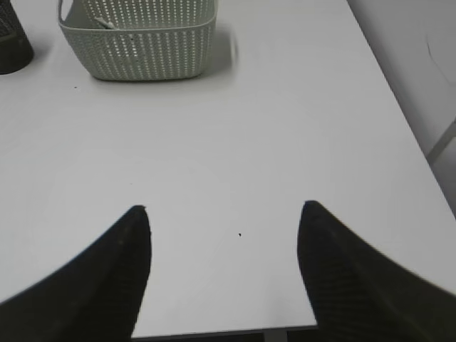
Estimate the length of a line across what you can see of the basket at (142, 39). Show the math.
Real size ≈ 18.3 cm
Opposite edges: (67, 40), (211, 40)
Size in pixels = 211 − 67 = 144 px
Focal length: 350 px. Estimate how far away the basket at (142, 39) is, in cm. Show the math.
Depth = focal length × real size / size in pixels = 350 × 18.3 / 144 = 44.5 cm
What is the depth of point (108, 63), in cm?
46.8
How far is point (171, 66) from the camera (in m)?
0.477
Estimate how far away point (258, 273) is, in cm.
33.5
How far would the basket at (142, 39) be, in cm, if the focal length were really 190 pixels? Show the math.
Depth = focal length × real size / size in pixels = 190 × 18.3 / 144 = 24.1 cm
